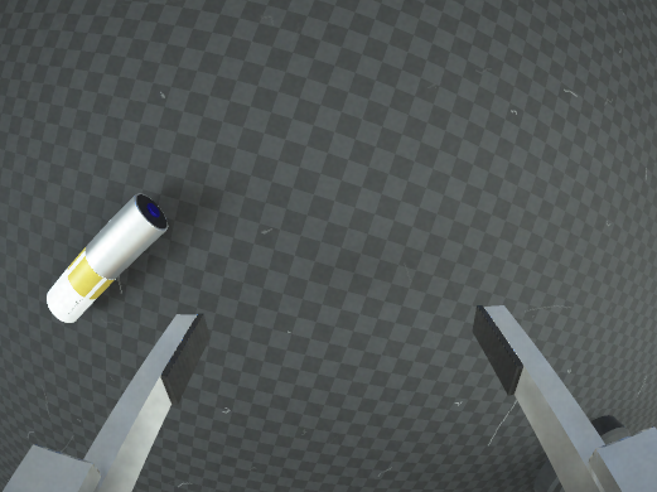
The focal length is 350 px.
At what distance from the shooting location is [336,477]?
0.170 metres

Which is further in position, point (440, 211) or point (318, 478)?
point (318, 478)

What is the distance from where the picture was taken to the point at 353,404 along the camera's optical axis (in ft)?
0.520

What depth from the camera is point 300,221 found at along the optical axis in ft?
0.446

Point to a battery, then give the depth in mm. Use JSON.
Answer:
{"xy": [106, 257], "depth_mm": 114}

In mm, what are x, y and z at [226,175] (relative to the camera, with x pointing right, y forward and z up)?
(-39, 129, 27)

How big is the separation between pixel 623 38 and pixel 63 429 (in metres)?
0.398

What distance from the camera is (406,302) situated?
5.83 inches

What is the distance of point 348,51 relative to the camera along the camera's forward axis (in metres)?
0.122

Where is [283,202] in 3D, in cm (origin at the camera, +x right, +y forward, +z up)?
(-1.7, 13.4, 1.7)

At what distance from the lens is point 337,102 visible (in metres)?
0.127

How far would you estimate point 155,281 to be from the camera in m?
0.136

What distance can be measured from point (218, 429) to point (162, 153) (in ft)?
0.433

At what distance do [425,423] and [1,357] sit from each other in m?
0.246

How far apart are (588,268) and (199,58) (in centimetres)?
21.1

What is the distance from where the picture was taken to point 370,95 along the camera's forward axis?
0.417ft

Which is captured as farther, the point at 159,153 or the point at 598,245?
the point at 598,245
